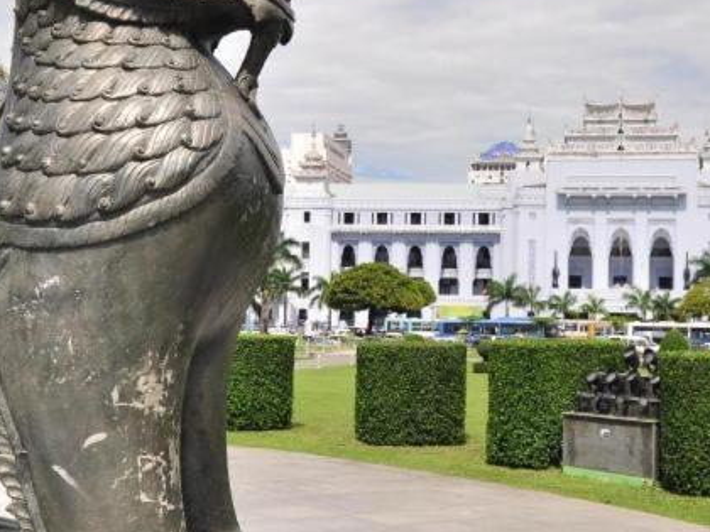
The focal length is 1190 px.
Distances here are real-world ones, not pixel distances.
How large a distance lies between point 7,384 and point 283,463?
9537 millimetres

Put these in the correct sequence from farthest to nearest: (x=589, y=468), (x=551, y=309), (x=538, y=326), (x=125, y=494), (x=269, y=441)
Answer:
1. (x=551, y=309)
2. (x=538, y=326)
3. (x=269, y=441)
4. (x=589, y=468)
5. (x=125, y=494)

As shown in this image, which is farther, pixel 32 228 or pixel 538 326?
pixel 538 326

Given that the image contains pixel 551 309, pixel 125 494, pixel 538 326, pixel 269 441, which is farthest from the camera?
pixel 551 309

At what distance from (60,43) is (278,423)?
1283 cm

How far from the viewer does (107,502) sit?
2501mm

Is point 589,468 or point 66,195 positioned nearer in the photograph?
point 66,195

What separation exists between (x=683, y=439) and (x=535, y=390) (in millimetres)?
1958

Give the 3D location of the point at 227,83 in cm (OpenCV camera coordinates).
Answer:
(-29, -42, 273)

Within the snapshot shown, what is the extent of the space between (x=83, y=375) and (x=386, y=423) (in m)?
11.5

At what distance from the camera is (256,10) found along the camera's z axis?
266 cm

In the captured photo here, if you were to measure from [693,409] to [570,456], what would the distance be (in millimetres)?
1720

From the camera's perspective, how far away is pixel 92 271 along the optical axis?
253 cm

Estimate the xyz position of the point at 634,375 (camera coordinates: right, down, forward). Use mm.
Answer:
(2714, 1061, 11542)

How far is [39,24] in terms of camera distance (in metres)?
2.74

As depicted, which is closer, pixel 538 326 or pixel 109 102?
pixel 109 102

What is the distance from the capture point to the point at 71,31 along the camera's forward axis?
270cm

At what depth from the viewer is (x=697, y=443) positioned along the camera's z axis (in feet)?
33.7

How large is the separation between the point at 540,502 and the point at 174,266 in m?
7.70

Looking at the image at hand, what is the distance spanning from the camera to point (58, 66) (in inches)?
106

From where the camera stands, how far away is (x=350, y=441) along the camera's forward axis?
14.2 metres

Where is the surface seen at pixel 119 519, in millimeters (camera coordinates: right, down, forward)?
(-489, 525, 2496)

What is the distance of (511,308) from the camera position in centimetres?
7993
